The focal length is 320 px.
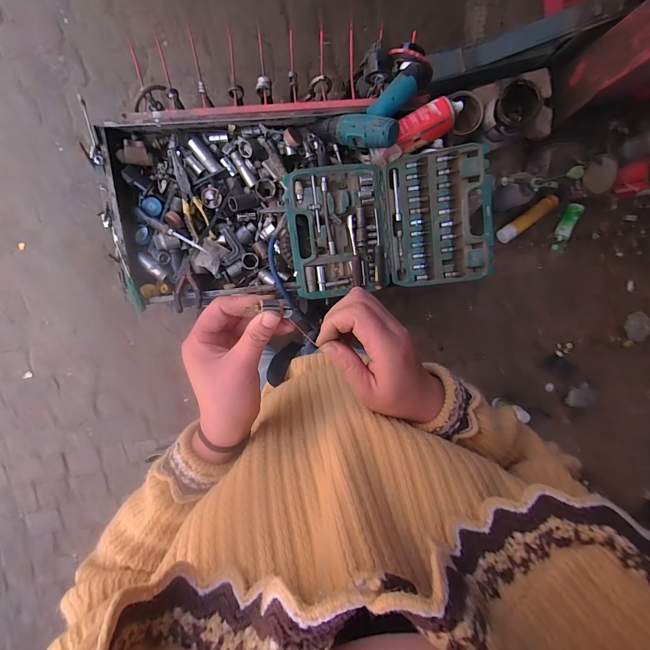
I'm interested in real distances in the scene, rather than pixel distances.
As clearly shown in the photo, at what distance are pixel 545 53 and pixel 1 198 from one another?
2.07 metres

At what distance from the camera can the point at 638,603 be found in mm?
172

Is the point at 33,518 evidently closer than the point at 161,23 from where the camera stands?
No

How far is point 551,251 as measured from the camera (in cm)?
140.8

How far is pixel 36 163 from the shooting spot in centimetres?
124.0

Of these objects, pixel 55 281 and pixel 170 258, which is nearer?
pixel 170 258

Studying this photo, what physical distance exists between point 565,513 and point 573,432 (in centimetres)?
194.3

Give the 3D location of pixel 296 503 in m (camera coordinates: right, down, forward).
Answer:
(-0.020, 0.128, 0.233)

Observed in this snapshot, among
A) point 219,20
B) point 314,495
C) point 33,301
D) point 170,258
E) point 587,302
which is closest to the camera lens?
point 314,495

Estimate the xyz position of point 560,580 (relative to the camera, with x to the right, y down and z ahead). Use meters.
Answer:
(0.133, 0.145, 0.183)

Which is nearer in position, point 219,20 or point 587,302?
point 219,20

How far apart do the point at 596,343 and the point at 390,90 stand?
65.74 inches

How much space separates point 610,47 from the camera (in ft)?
3.28

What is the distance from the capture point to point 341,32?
1.21 metres

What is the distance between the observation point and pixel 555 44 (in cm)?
109.4

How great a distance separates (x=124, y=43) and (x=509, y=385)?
2178 mm

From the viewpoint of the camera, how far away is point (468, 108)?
1.17 metres

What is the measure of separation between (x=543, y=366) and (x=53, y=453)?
224.8 centimetres

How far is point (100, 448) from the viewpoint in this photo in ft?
4.58

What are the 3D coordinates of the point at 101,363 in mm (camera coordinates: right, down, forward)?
(-982, 170, 1427)

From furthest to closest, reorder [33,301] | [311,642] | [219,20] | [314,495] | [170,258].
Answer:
[33,301], [219,20], [170,258], [314,495], [311,642]

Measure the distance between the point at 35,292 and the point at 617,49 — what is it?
2189 millimetres

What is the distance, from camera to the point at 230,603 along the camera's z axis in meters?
0.18
